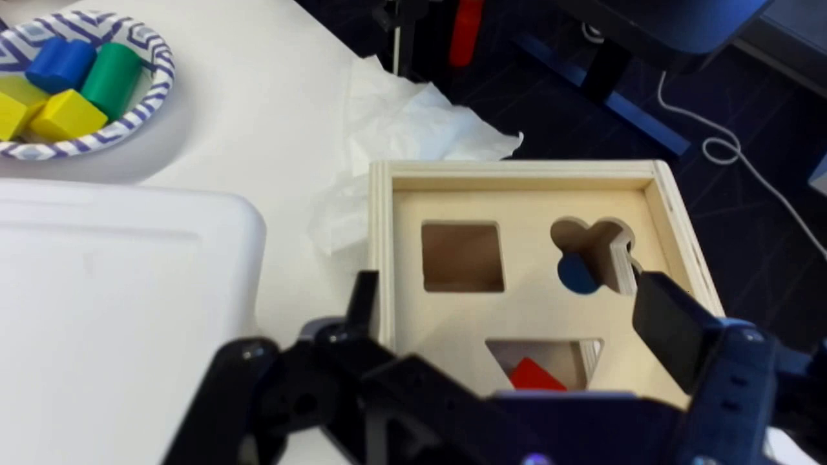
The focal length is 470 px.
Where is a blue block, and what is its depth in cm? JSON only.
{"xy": [59, 68], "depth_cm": 35.2}
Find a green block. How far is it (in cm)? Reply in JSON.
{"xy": [110, 82], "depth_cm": 36.3}
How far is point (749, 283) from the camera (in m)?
1.214
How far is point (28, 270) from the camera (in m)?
0.197
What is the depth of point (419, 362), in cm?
9.7
